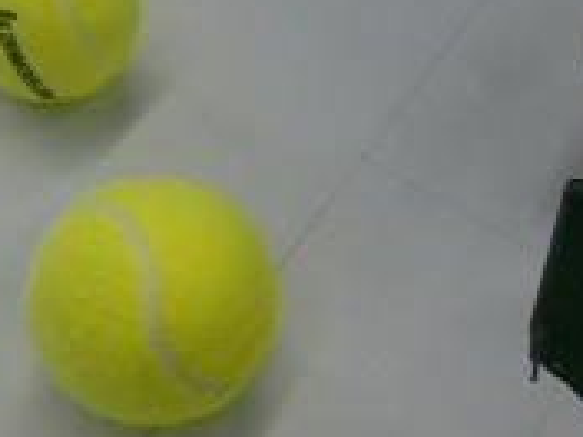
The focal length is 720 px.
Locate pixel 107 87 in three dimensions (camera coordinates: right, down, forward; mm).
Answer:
(-73, -52, 282)

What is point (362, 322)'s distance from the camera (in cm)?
23.8

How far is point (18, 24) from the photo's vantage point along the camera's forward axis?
8.88 inches

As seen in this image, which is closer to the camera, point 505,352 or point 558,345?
point 558,345

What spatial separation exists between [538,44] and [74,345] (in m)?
0.263

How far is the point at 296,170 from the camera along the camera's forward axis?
0.274m

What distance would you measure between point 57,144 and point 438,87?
158mm

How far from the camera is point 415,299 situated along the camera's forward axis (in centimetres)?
24.8

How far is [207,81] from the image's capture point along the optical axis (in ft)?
0.965

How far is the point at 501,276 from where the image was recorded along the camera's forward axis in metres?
0.262

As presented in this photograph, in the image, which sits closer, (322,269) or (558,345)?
(558,345)

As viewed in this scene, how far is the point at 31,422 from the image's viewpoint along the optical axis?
0.636 ft

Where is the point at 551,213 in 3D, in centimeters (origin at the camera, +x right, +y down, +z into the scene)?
(9.3, -0.1, 28.4)

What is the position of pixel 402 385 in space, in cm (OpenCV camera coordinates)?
(3.3, 5.2, 22.7)

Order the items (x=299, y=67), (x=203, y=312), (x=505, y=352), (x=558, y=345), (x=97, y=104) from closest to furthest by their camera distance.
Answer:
(x=558, y=345) < (x=203, y=312) < (x=505, y=352) < (x=97, y=104) < (x=299, y=67)

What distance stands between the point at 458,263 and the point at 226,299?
0.387 feet

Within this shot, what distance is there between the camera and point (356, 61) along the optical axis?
31.8cm

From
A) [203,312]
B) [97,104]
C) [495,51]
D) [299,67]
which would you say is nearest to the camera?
[203,312]

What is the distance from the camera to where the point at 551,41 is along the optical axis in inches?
13.75

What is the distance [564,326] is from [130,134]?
206mm

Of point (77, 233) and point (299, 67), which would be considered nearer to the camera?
point (77, 233)

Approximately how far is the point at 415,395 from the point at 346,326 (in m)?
0.030

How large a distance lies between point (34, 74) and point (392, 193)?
13.5cm
